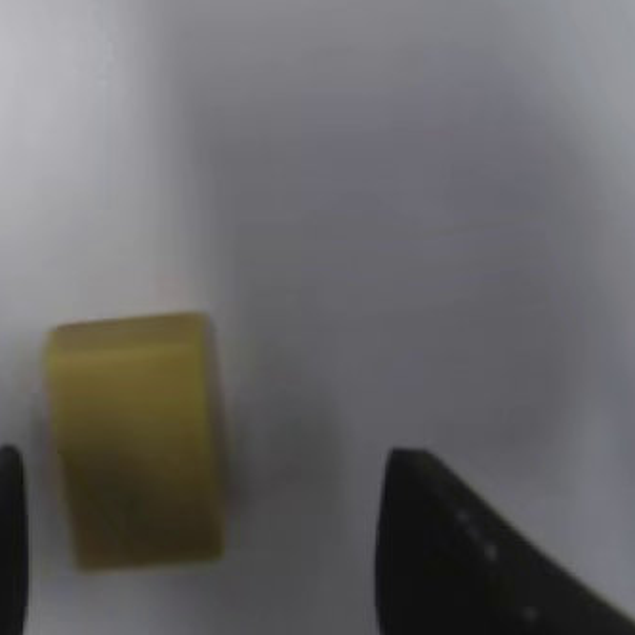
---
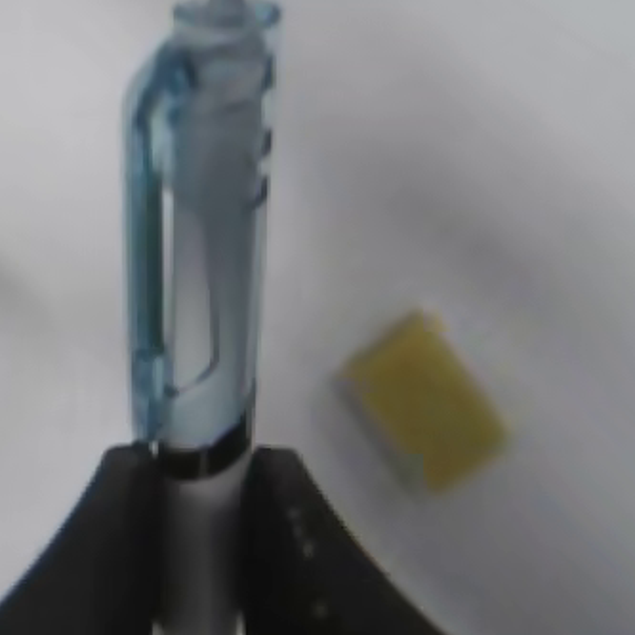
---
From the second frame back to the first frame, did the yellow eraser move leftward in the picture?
yes
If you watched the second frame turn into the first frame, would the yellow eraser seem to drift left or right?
left
